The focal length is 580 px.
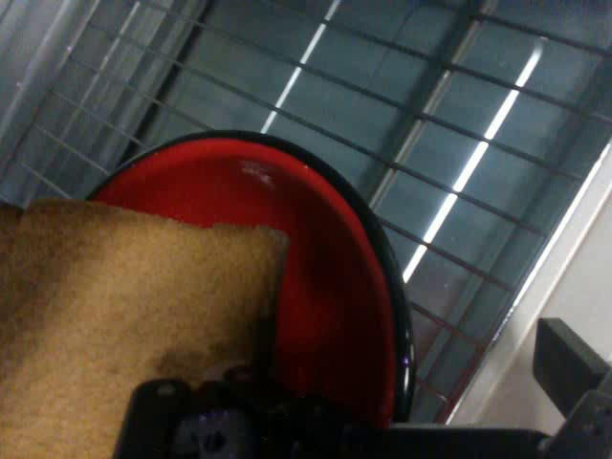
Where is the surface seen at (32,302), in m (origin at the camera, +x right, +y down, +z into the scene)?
(-0.094, 0.025, 0.200)

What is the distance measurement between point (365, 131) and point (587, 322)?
0.14 meters

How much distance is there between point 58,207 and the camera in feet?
0.69

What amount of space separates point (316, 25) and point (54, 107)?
182mm

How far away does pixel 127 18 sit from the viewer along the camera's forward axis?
1.204 feet

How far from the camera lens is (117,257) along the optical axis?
0.20m

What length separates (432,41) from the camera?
0.30 meters

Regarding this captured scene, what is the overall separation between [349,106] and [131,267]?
0.514 feet

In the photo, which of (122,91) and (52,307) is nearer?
(52,307)

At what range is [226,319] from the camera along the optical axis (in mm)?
192

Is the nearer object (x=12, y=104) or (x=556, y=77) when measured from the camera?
(x=556, y=77)

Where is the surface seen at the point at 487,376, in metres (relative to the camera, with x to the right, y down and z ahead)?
(0.068, 0.056, 0.221)

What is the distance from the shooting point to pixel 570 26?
26.5 cm

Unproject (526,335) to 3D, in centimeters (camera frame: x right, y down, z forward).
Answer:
(8.2, 4.0, 21.8)

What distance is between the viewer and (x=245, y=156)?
215mm

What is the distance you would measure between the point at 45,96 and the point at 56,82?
0.038ft

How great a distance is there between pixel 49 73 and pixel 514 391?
33.4 centimetres

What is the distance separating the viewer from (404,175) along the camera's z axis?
0.28 metres

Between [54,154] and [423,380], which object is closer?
[423,380]

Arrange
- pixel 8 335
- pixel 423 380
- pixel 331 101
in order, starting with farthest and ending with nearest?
pixel 331 101 → pixel 423 380 → pixel 8 335

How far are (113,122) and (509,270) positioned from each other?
10.24 inches

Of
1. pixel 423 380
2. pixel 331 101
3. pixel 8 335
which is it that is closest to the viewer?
pixel 8 335

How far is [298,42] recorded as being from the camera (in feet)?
1.10
